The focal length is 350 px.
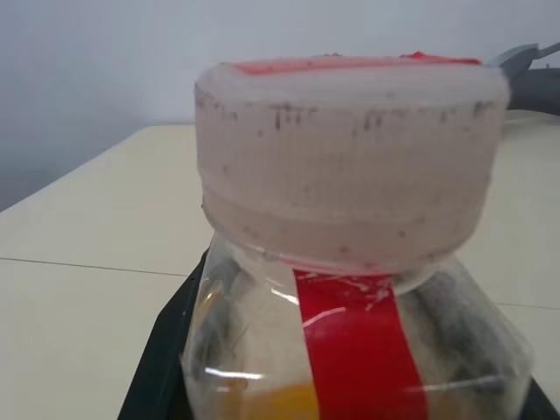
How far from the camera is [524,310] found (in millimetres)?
212

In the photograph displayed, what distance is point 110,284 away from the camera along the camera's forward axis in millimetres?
287

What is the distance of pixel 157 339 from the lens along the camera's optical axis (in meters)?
0.066

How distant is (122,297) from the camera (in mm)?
271

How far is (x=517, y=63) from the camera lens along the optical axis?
0.379m

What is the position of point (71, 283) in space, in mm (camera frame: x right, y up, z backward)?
(-184, -64, -296)

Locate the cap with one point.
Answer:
(350, 157)

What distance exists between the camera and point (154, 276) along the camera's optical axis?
0.947 feet

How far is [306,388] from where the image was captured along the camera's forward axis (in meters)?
0.064

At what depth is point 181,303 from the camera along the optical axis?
0.074m

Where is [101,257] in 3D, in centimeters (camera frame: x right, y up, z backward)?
(-17.2, -4.6, -32.4)

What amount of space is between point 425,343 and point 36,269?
0.357 m

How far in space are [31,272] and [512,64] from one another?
53.3 centimetres

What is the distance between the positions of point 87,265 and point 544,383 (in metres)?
0.344
